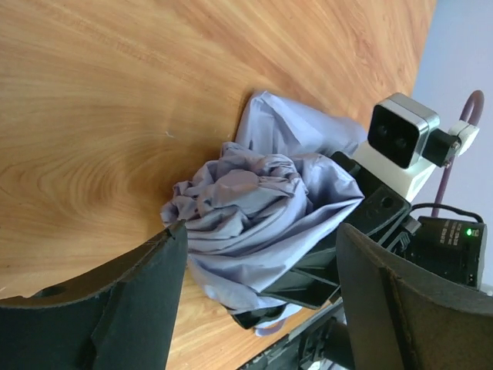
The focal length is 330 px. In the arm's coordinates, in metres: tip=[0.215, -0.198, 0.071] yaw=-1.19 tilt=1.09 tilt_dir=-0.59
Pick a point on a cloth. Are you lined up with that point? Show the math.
Cloth: at (266, 200)
Where the gripper would land if it went straight down: (195, 206)
Offset right in the picture ≈ 0.021 m
Offset up in the picture ≈ 0.004 m
Picture right, in the arm's axes = (cos(yaw), sin(yaw)) = (cos(-1.19), sin(-1.19)) = (0.372, -0.928)
Picture up, in the arm's axes = (-sin(yaw), cos(yaw)) = (0.928, 0.372)
Move = offset right × picture right + offset up × picture up = 0.021 × (0.372, -0.928) + 0.004 × (0.928, 0.372) = (0.012, -0.018) m
Target = tip + move = (0.215, -0.198) + (0.012, -0.018) = (0.227, -0.216) m
Distance to move = √(0.012² + (-0.018)²) = 0.022 m
Lined up (within 0.02 m)? 0.022 ≥ 0.02, so no
